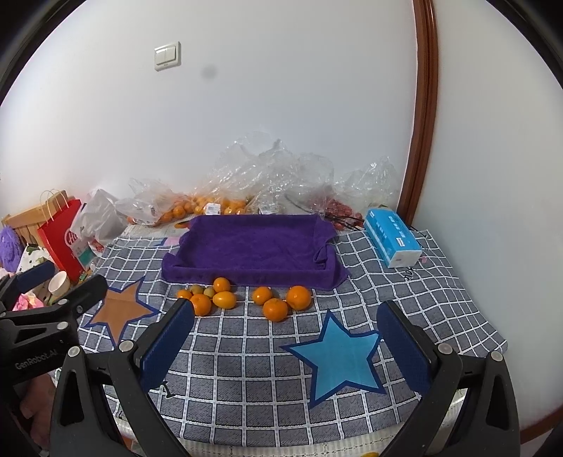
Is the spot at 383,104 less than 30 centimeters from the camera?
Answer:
no
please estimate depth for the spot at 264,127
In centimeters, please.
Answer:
The camera is 57 centimeters from the spot at 264,127.
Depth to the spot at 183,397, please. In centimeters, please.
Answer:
It's about 23 centimeters away.
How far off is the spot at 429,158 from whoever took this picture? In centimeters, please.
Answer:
Somewhere near 56 centimeters.
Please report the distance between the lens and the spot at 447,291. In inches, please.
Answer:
Depth: 15 inches.
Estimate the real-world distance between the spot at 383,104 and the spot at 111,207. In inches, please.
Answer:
Roughly 38 inches.
